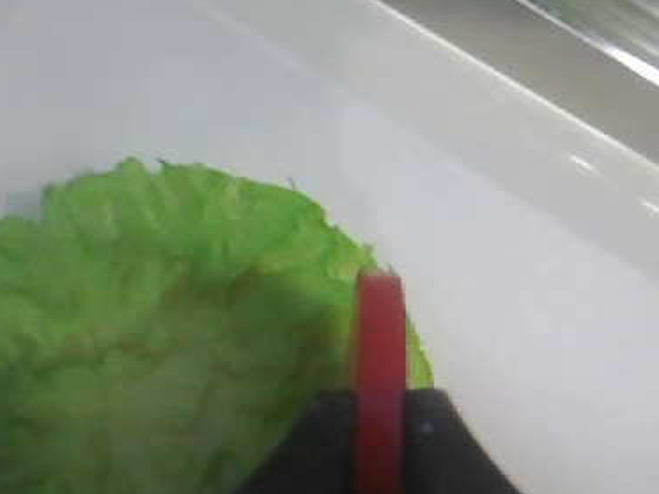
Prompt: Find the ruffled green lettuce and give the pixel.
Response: 93,447

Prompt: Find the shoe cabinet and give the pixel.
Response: not in this picture

